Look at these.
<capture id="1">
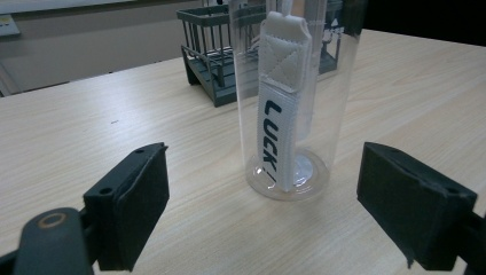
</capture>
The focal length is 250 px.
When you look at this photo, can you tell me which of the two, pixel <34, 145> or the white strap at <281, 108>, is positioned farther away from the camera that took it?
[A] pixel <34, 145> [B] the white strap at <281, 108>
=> A
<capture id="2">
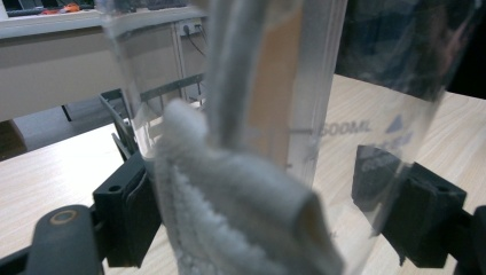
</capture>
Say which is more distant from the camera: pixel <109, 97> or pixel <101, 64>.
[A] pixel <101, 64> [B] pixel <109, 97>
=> A
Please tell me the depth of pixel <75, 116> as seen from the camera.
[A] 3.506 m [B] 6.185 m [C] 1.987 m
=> C
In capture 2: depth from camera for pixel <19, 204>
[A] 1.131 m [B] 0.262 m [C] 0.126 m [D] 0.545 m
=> B
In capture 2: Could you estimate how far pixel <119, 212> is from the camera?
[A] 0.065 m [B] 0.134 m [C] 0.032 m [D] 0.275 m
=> A
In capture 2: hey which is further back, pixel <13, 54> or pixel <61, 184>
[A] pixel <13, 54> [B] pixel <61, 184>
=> A
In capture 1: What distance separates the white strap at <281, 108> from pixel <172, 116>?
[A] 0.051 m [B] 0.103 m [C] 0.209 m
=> C
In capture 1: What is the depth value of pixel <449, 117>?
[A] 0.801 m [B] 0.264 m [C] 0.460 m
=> B
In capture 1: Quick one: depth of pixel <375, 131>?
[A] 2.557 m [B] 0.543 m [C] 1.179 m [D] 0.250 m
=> D
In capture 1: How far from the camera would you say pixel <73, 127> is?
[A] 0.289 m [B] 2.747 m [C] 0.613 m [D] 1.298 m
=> A
